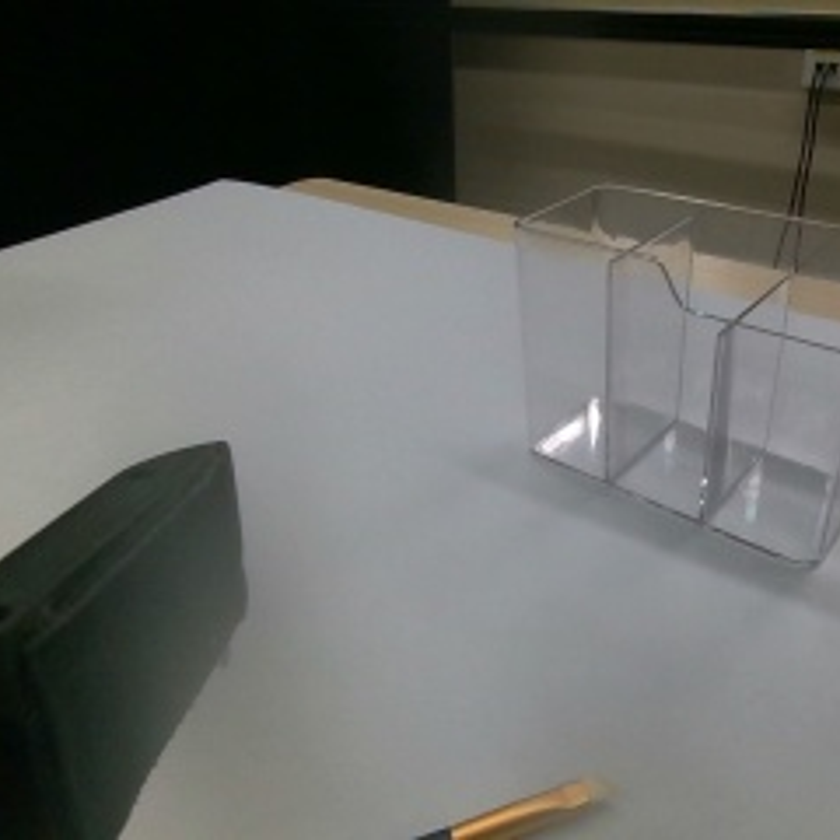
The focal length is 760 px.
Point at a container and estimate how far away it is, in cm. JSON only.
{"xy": [712, 369], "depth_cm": 24.6}
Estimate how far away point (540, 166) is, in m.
1.83
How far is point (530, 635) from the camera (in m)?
0.24
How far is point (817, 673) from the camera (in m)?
0.23
